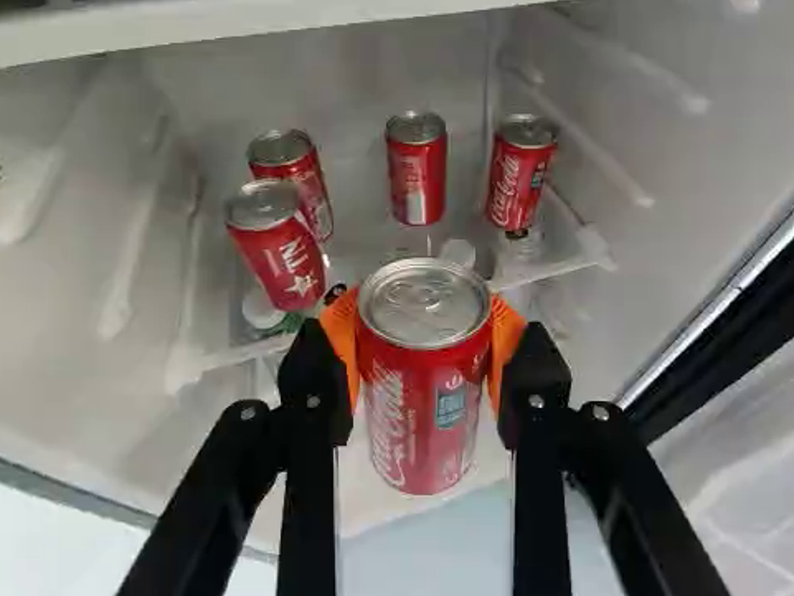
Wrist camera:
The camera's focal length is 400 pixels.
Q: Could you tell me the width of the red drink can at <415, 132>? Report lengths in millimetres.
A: It's about 59 millimeters across.
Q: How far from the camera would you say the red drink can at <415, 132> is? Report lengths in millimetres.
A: Roughly 386 millimeters.
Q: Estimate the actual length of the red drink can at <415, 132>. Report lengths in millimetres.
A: I'd guess 116 millimeters.
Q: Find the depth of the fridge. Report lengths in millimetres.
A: Approximately 234 millimeters.
